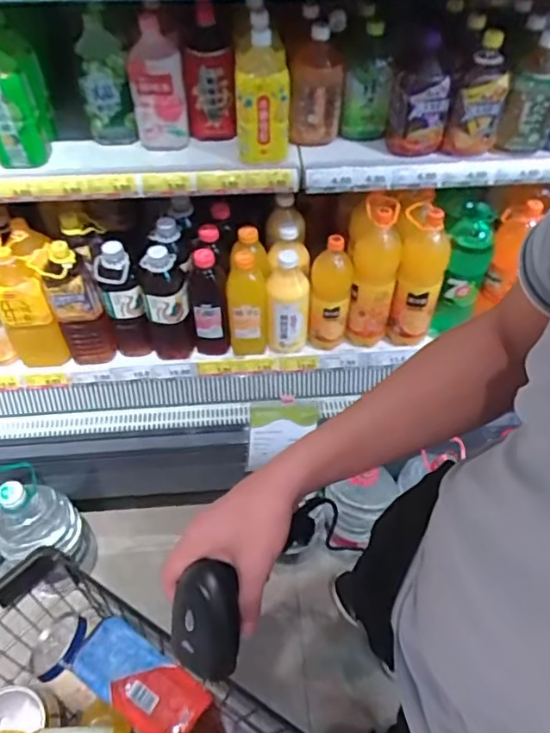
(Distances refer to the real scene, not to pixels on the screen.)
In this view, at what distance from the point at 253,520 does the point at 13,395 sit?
1.077 meters

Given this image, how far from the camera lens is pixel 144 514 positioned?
5.178 feet

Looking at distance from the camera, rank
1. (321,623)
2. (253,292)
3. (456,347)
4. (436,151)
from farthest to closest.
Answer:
1. (321,623)
2. (253,292)
3. (436,151)
4. (456,347)

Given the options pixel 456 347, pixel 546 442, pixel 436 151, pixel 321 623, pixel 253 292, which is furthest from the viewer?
pixel 321 623

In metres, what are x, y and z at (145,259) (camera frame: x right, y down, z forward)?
(-0.267, -0.221, 1.174)

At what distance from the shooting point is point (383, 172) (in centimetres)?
112.4

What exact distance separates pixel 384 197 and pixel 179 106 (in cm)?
44.9

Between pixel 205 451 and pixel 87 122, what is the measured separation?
0.733 meters

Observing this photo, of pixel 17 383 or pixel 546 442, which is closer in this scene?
pixel 546 442

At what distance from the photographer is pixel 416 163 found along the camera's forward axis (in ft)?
3.698

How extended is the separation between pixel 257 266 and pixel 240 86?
364 millimetres

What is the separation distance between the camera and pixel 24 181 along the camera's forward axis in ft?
3.570

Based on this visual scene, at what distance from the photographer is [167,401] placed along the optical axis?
1.350m

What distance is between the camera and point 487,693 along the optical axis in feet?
1.095

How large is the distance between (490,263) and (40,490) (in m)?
1.161

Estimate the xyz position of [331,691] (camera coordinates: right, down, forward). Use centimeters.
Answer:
(12.8, 73.7, 129.2)

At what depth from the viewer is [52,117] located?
1144 millimetres

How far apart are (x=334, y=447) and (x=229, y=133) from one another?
0.955m

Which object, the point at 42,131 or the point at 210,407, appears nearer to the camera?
the point at 42,131

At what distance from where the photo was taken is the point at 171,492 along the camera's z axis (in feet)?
4.809

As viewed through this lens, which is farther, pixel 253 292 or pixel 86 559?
pixel 86 559

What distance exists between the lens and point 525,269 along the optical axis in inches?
15.55

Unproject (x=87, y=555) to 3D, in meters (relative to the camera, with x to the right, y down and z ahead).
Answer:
(-0.470, 0.474, 1.428)
